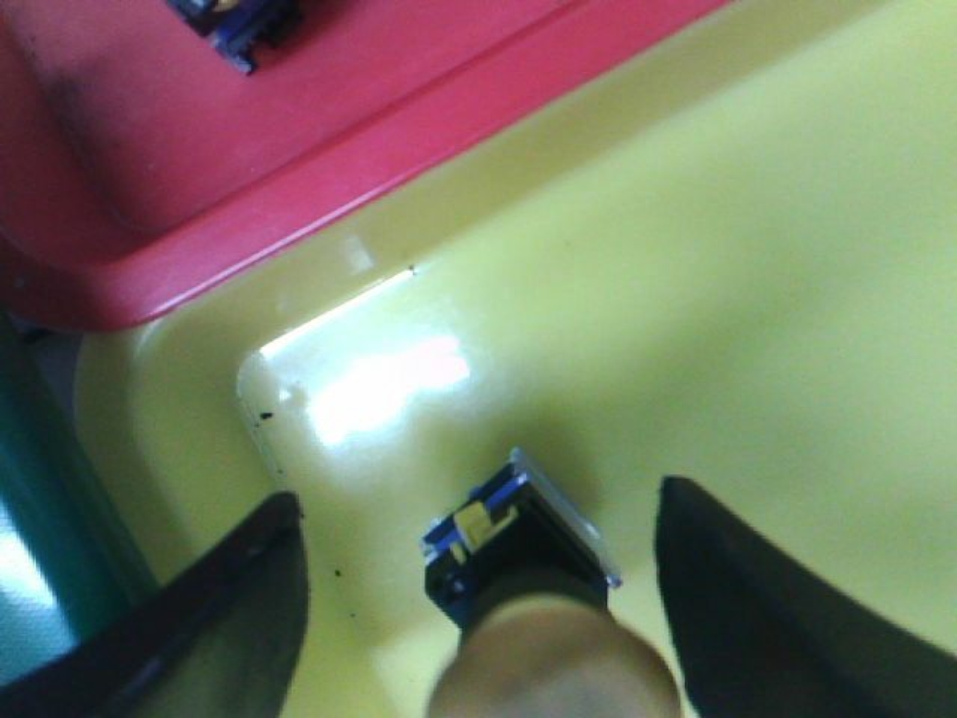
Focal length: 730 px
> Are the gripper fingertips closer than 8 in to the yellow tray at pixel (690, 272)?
Yep.
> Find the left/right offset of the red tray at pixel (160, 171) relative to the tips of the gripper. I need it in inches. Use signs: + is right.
-3.2
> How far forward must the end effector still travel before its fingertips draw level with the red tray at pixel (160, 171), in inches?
3.5
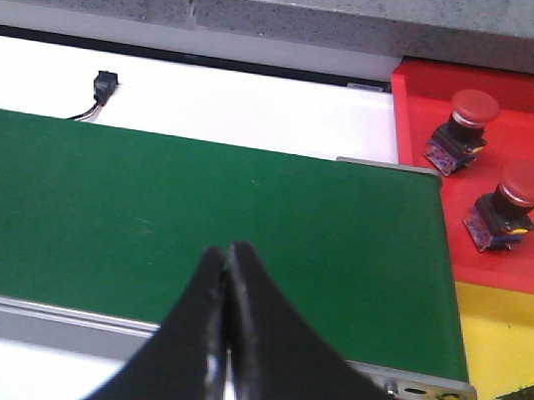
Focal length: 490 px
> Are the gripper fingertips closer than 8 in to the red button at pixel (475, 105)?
Nope.
